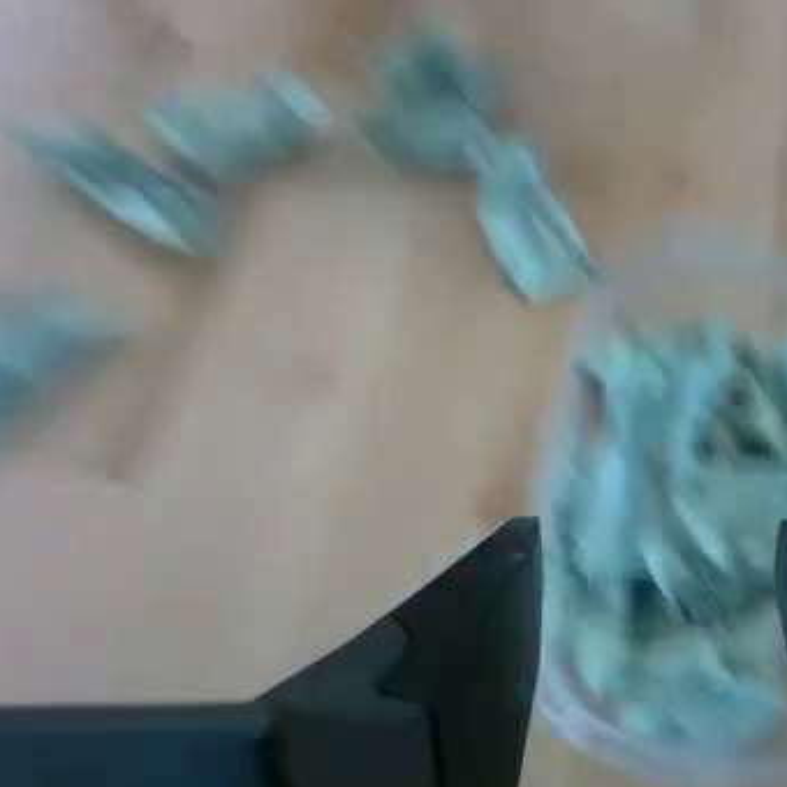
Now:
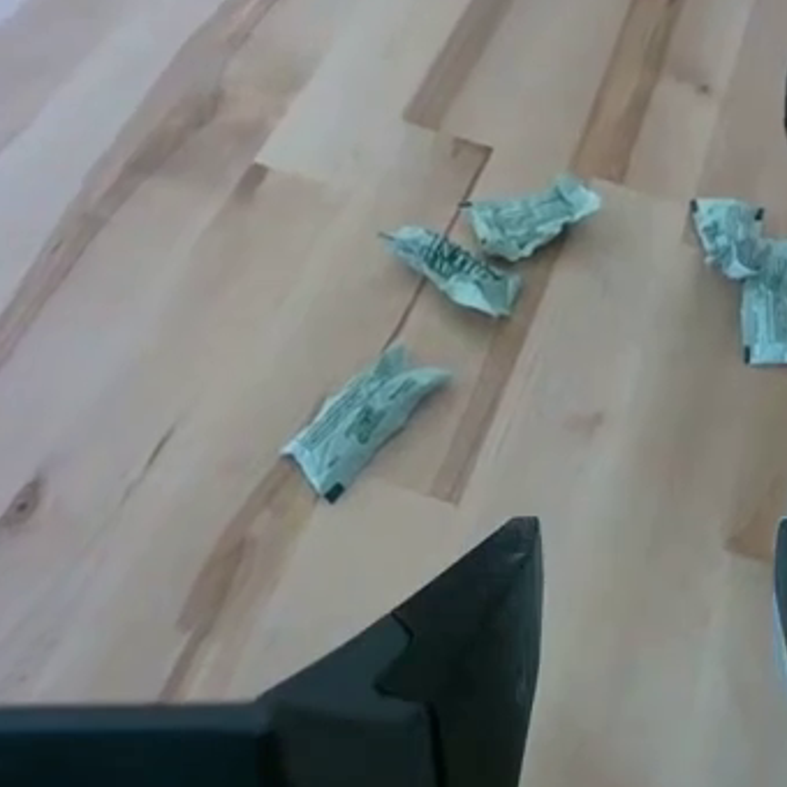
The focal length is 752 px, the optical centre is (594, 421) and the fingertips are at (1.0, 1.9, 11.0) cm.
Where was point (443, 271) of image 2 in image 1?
[104, 185]
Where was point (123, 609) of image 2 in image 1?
out of view
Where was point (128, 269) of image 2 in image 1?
out of view
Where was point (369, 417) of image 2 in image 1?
out of view
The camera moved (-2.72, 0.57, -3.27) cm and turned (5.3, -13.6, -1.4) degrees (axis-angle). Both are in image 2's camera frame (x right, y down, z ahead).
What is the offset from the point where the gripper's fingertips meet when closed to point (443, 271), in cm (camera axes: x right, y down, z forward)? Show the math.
Same point in image 1: (104, 185)
Lens distortion: small
Corrected for the turn = (104, 185) rotated by (-5.3, 13.6, 1.4) degrees = (340, 273)
Shift in x = 340 − 443 = -103 px
Pixels from centre = 340 − 594 = -254 px
Depth = (focal length × move right − pixels from centre × move ahead) / shift = (752 × (-2.72) − (-254) × (-3.27)) / (-103) = (-2045.44 − 830.58) / (-103) = -2876.02 / (-103) = 27.9 cm
Right of the camera = (x − centre x) × depth / focal length = (443 − 594) × 27.9 / 752 = -5.6 cm
Down from the camera = (y − centre y) × depth / focal length = (271 − 421) × 27.9 / 752 = -5.6 cm
Offset = (right, down, depth) − fingertips = (-5.6, -5.6, 27.9) − (1.0, 1.9, 11.0) = (-6.6, -7.5, 16.9) cm
Between the fingers? no
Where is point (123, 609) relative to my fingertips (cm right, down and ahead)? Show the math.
Same point in image 1: out of view, so can't triangulate
Depth ≈ 22.1 cm
Right of the camera ≈ -14.0 cm
Down from the camera ≈ 5.6 cm
Offset = (right, down, depth) − fingertips = (-14.0, 5.6, 22.1) − (1.0, 1.9, 11.0) = (-15.0, 3.7, 11.1) cm
Between the fingers? no
